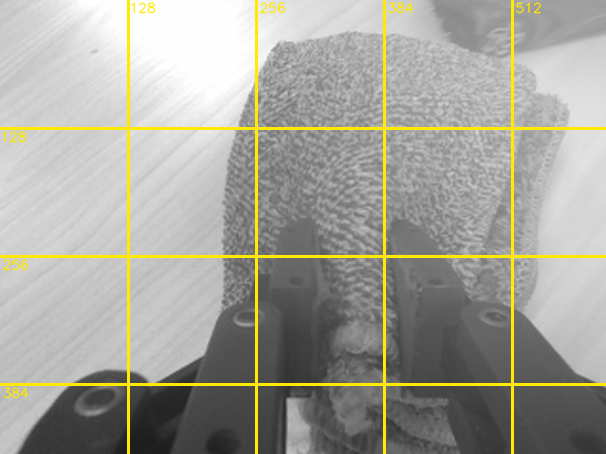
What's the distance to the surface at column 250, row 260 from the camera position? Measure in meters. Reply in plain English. The camera depth at the surface at column 250, row 260 is 0.120 metres.
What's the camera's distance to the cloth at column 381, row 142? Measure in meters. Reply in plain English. The camera sees the cloth at column 381, row 142 at a depth of 0.106 metres.
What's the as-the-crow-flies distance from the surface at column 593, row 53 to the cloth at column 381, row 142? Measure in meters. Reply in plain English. In the real scene, the surface at column 593, row 53 and the cloth at column 381, row 142 are separated by 0.146 metres, point to point.
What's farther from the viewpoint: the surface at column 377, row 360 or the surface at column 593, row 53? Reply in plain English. Of the surface at column 377, row 360 and the surface at column 593, row 53, the one sitting further away is the surface at column 593, row 53.
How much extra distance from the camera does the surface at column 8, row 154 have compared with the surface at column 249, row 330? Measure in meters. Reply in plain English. The front-to-back separation from the surface at column 249, row 330 back to the surface at column 8, row 154 is 0.150 metres.
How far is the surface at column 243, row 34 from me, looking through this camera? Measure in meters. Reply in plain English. From the lens, the surface at column 243, row 34 is about 0.226 metres away.
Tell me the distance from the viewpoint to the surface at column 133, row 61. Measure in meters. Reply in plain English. From the lens, the surface at column 133, row 61 is about 0.232 metres away.
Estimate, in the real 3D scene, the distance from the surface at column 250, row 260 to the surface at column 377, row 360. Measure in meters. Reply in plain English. The Euclidean distance from the surface at column 250, row 260 to the surface at column 377, row 360 measures 0.051 metres.
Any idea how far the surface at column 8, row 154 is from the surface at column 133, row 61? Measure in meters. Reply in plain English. As the crow flies, the surface at column 8, row 154 to the surface at column 133, row 61 is 0.083 metres.
